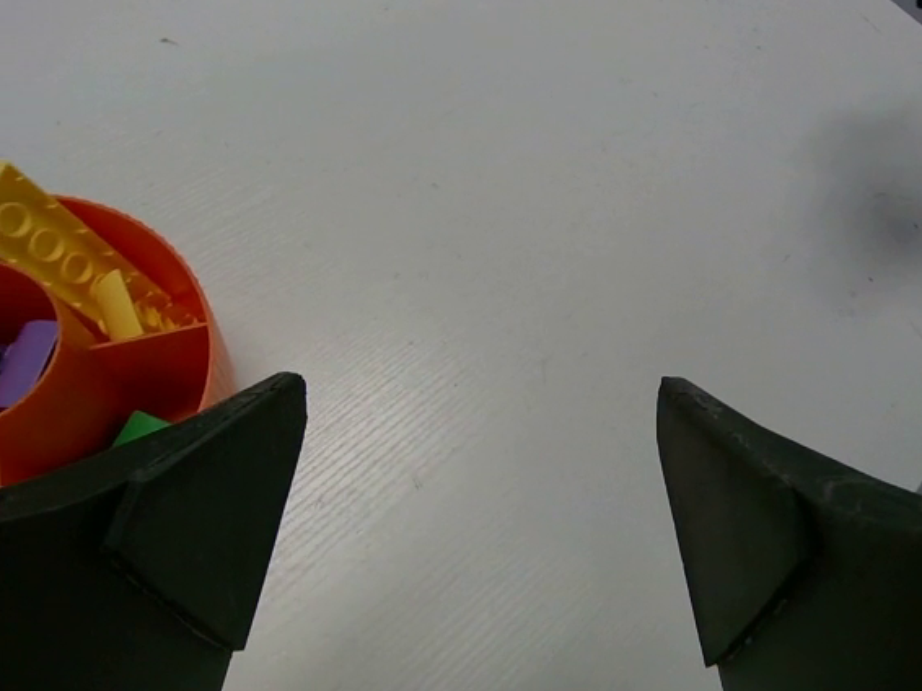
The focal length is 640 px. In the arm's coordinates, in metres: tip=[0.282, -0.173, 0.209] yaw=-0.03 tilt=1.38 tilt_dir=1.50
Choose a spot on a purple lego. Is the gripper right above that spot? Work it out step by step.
Purple lego: at (21, 362)
Where the gripper would land: (407, 530)
Offset right in the image ≈ -0.144 m
Offset up in the image ≈ 0.032 m
Image right, in the arm's axes = (cos(yaw), sin(yaw)) = (cos(-0.03), sin(-0.03)) = (1.000, -0.030)
Image up, in the arm's axes = (-sin(yaw), cos(yaw)) = (0.030, 1.000)
Move = offset right * image right + offset up * image up = -0.144 * (1.000, -0.030) + 0.032 * (0.030, 1.000) = (-0.143, 0.036) m
Target = tip + move = (0.282, -0.173) + (-0.143, 0.036) = (0.139, -0.137) m
Distance to move = sqrt((-0.143)^2 + 0.036^2) = 0.147 m
Lined up (within 0.02 m)? 0.147 >= 0.02, so no
